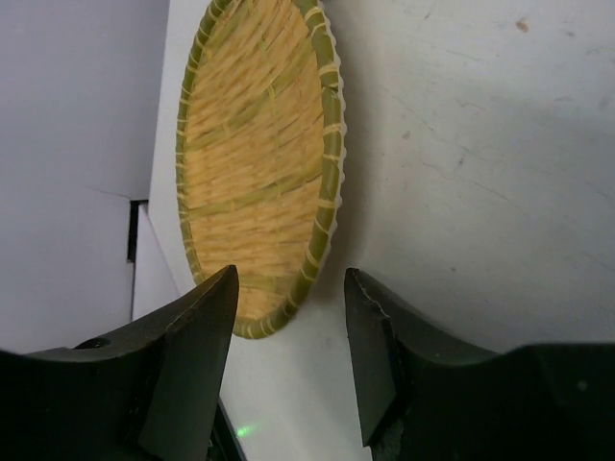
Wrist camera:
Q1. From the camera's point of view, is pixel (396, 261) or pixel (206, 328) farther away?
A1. Pixel (396, 261), I'd say.

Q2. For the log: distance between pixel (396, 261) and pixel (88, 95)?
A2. Roughly 40.0 centimeters.

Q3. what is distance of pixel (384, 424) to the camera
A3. It's about 8.1 centimeters away.

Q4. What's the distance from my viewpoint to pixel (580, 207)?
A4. Somewhere near 8.3 centimeters.

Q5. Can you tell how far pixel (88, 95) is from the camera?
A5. 39.0 centimeters or so.

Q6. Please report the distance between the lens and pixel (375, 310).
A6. It's about 10.1 centimeters away.

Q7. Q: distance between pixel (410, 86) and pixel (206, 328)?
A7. Roughly 9.7 centimeters.

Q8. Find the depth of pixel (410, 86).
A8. Maybe 12.0 centimeters.

